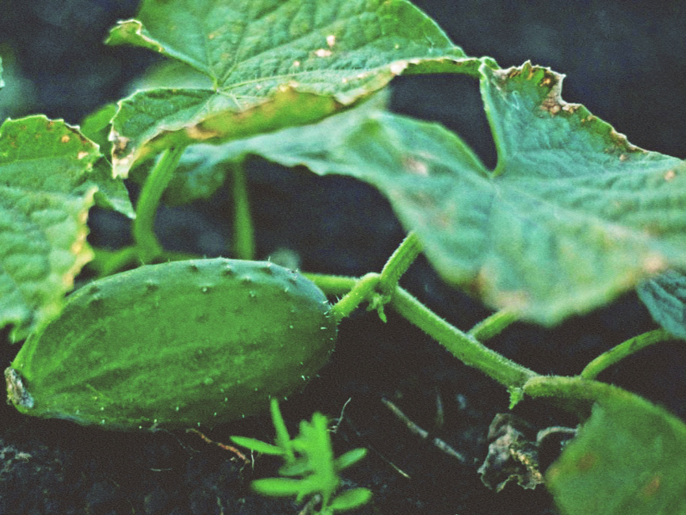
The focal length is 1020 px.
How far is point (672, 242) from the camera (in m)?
0.228
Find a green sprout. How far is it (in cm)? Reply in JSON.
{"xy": [310, 475], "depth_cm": 26.2}
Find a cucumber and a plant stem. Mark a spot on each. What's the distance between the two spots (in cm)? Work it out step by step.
Cucumber: at (177, 347), depth: about 28.6 cm
Plant stem: at (460, 342), depth: about 30.1 cm
Difference in the image plane: about 8.3 cm
Depth difference = 30.1 - 28.6 = 1.5 cm
Distance = sqrt(difference in the image plane^2 + depth difference^2) = sqrt(8.3^2 + 1.5^2) = 8.4 cm
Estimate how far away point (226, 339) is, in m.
0.287
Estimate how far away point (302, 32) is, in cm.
30.7
